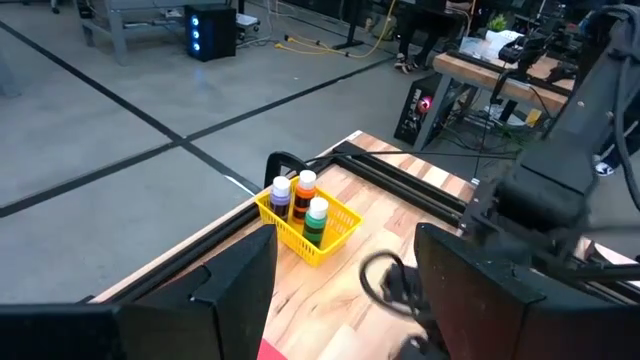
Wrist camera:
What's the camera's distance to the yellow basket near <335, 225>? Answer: It's roughly 588 millimeters from the lens.
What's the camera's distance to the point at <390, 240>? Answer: It's roughly 596 millimeters from the lens.
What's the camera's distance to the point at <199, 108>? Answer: It's roughly 2622 millimeters from the lens.
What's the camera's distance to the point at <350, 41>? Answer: It's roughly 4748 millimeters from the lens.
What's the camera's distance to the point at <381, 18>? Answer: It's roughly 4952 millimeters from the lens.
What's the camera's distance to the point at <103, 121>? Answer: It's roughly 2252 millimeters from the lens.
